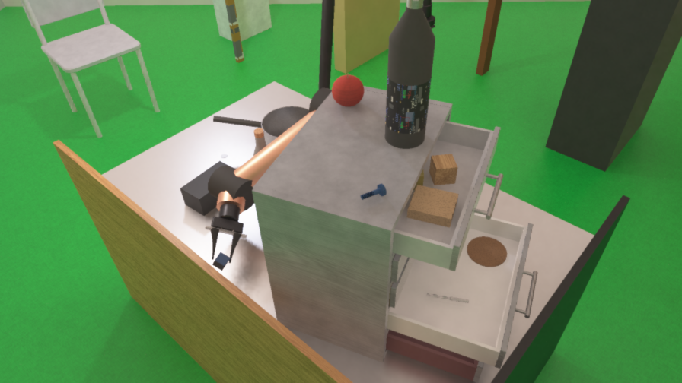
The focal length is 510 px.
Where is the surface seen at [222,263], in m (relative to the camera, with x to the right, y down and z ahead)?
(-0.313, 0.190, 1.342)

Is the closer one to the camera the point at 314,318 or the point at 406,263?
the point at 406,263

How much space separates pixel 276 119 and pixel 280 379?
0.964 m

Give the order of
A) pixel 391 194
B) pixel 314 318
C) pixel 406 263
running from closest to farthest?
pixel 391 194, pixel 406 263, pixel 314 318

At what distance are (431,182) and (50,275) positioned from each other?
191.9cm

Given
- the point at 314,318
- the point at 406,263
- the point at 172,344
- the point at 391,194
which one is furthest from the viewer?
the point at 172,344

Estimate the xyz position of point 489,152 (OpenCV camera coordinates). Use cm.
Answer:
(32.3, -8.5, 110.5)

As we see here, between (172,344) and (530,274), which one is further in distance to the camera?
(172,344)

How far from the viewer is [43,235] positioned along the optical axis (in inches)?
96.26

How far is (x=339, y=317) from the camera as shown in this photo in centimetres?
117.7

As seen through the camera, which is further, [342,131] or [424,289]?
[424,289]

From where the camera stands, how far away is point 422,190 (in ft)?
3.549

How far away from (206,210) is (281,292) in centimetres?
52.7

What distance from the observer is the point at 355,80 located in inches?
46.22

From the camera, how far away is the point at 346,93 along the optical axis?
1.166m

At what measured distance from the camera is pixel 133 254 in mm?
1673

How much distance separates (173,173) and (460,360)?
115.6cm

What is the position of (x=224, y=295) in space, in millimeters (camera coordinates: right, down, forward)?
(-280, 251, 1215)

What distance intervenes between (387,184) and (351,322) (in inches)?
14.33

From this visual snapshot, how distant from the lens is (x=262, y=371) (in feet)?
4.411

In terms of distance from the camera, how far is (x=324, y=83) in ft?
5.784

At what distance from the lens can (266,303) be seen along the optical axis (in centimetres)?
136.6

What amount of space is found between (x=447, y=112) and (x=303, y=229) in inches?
17.80
